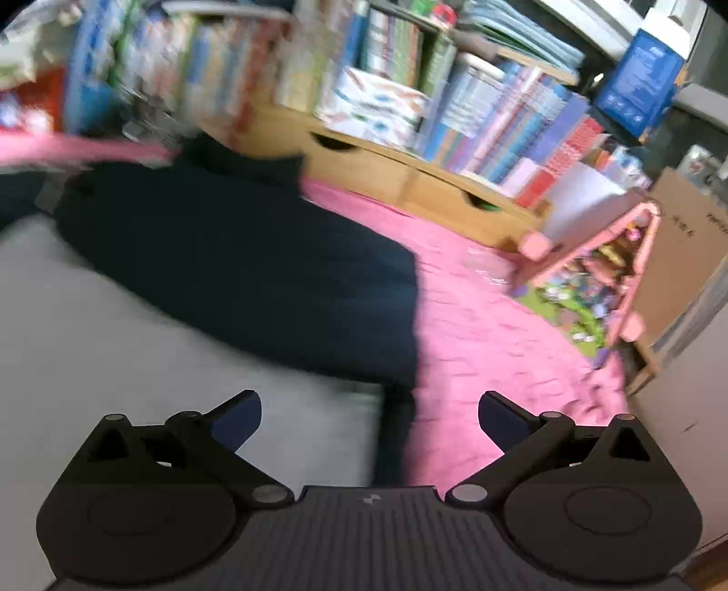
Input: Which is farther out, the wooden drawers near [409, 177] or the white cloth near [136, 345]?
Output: the wooden drawers
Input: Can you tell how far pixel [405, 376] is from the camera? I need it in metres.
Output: 0.248m
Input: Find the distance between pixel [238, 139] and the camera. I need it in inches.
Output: 16.0in
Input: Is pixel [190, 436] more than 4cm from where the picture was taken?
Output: yes
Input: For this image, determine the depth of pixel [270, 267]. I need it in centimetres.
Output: 27.4cm
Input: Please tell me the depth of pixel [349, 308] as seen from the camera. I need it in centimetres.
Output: 27.7cm
